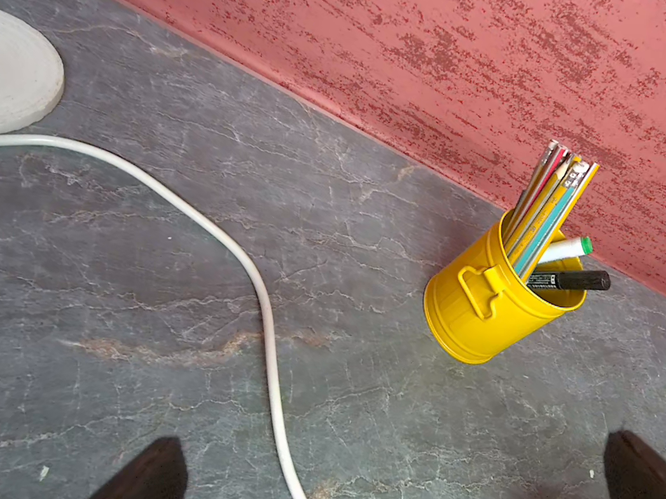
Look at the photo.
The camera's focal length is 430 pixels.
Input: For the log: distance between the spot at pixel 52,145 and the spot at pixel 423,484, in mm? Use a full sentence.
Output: The segment joining the spot at pixel 52,145 and the spot at pixel 423,484 has a length of 360 millimeters.
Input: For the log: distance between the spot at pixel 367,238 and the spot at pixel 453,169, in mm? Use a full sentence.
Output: The segment joining the spot at pixel 367,238 and the spot at pixel 453,169 has a length of 197 millimeters.
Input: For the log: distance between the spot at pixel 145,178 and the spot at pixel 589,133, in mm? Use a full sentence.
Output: The segment joining the spot at pixel 145,178 and the spot at pixel 589,133 has a length of 460 millimeters.
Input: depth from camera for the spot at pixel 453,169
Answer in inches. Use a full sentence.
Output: The spot at pixel 453,169 sits 21.6 inches from the camera.
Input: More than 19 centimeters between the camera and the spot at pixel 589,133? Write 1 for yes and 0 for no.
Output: 1
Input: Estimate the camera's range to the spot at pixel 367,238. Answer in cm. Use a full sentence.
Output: From the viewpoint of this photo, the spot at pixel 367,238 is 42.5 centimeters away.
